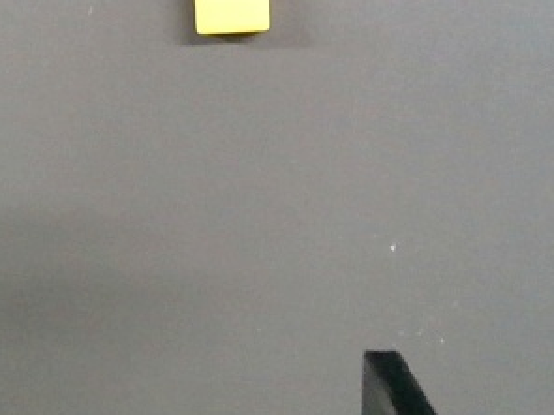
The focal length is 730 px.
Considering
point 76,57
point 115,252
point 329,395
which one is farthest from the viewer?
point 329,395

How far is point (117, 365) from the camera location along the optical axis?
0.598 meters

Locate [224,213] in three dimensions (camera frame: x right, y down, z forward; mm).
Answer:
(-42, 4, 572)

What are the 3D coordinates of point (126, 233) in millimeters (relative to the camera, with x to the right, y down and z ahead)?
(-119, 20, 571)

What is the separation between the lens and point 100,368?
0.598 m

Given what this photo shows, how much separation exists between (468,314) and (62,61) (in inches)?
14.67

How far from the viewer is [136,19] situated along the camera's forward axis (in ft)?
1.745

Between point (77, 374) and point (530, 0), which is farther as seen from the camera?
point (77, 374)

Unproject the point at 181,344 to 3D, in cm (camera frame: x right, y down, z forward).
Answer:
(-7.8, 10.9, 59.6)

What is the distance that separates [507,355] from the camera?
2.014ft

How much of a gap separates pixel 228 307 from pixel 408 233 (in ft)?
0.498

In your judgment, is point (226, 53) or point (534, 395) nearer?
point (226, 53)

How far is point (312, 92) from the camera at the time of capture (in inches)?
21.79

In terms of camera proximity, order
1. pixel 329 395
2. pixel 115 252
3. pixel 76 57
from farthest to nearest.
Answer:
1. pixel 329 395
2. pixel 115 252
3. pixel 76 57

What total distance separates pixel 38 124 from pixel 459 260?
34.3cm

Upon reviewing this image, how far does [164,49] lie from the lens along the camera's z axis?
1.767 ft

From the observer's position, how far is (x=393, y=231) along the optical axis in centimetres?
58.3

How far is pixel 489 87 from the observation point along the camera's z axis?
0.561m

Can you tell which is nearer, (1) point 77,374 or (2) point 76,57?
(2) point 76,57

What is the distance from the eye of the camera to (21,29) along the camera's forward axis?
0.528 m

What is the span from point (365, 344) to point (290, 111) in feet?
0.642

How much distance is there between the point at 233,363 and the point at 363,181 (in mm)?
180

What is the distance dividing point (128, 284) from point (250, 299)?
9.8 cm
